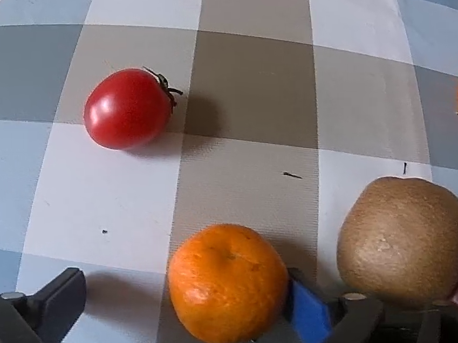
- true distance the tomato located at <129, 108> to the brown kiwi-like fruit located at <401, 242>: 116 millimeters
- the tomato located at <129, 108> physical width: 34 millimeters
- front-most of the tomato located at <129, 108>, the brown kiwi-like fruit: the brown kiwi-like fruit
